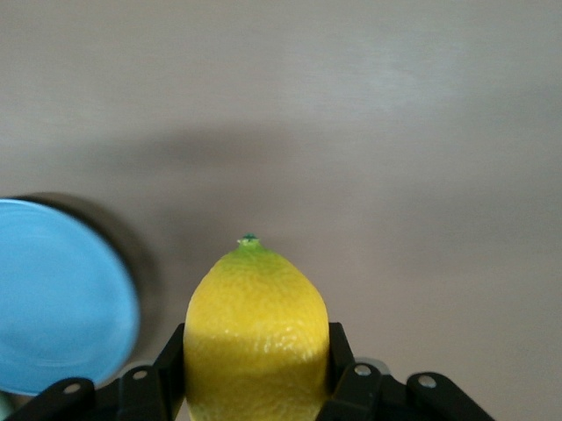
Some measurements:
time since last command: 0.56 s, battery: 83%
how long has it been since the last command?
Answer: 0.56 s
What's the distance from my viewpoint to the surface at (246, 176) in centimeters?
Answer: 28.9 cm.
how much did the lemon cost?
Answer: i can't tell the lemon's price from a photo.
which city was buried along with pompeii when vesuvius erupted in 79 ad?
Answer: herculaneum was buried in that eruption too.
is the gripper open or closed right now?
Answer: it looks closed around the lemon, with a finger on each side of it.
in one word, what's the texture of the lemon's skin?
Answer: bumpy
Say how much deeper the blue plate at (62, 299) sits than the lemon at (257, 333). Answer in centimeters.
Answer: 19.9 cm.
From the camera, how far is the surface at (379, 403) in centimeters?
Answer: 10.2 cm.
